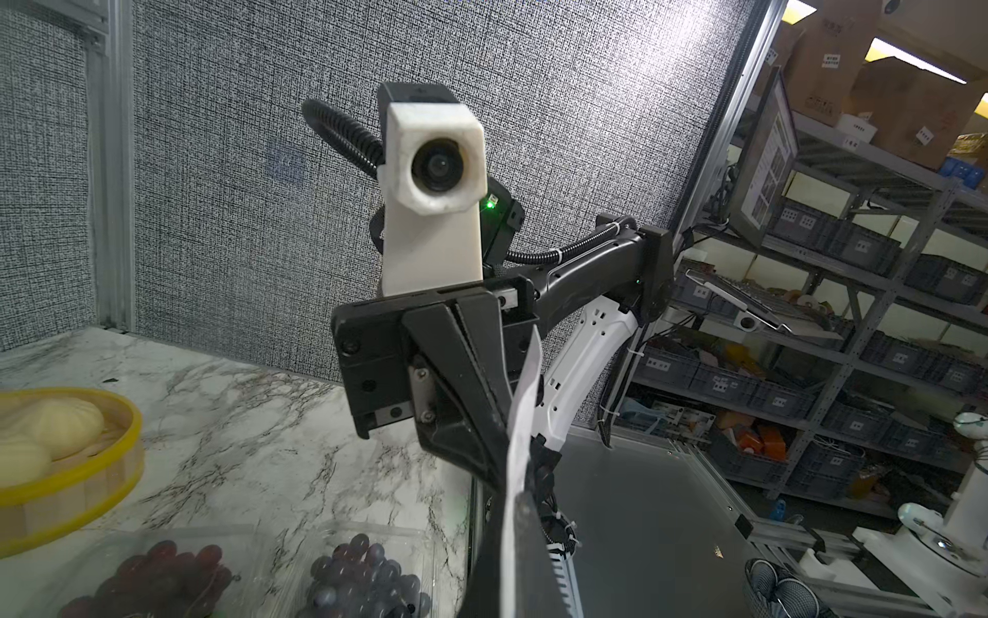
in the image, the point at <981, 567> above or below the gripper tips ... below
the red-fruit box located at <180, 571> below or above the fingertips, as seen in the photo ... below
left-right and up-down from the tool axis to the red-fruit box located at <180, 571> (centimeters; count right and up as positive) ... -26, -20
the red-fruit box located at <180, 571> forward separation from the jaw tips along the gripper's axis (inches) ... 4
